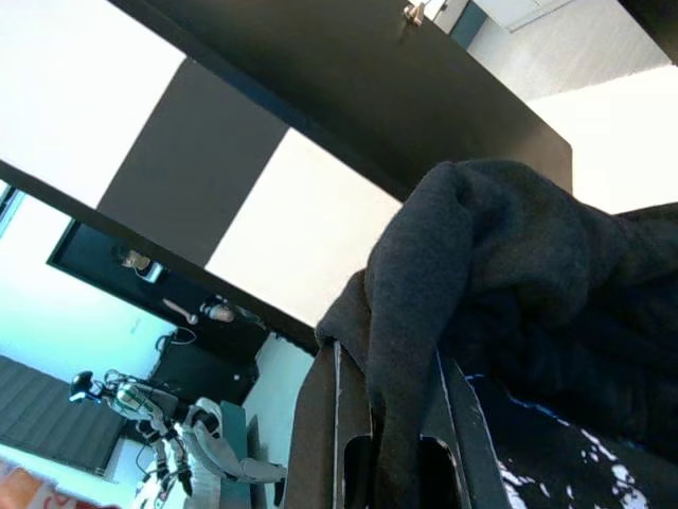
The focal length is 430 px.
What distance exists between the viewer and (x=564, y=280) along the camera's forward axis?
96mm

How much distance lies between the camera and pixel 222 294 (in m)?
0.851

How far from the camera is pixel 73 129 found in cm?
74.8

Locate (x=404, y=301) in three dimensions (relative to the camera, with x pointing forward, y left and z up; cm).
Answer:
(7.6, -1.1, -0.8)

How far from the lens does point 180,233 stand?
820 millimetres

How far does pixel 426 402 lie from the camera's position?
7.0 cm

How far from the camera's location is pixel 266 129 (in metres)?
0.845

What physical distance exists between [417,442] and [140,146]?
84.2 centimetres

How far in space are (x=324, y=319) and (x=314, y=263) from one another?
0.803 metres

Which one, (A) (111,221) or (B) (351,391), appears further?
(A) (111,221)

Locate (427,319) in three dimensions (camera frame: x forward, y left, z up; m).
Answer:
(0.075, -0.015, -0.011)

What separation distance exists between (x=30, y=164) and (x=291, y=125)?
0.467 meters

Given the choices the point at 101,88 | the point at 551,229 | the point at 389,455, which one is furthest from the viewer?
the point at 101,88

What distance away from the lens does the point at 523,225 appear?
0.325ft

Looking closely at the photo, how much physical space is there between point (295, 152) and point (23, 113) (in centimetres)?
46.8

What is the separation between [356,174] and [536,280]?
0.824 meters

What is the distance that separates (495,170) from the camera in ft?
0.352

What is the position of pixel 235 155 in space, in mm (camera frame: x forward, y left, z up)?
(834, 205, 195)

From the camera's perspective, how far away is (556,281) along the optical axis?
0.096 m

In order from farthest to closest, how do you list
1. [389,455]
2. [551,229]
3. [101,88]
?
[101,88] → [551,229] → [389,455]

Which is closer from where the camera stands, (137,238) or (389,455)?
(389,455)

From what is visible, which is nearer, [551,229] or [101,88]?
[551,229]

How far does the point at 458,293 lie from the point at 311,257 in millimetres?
811
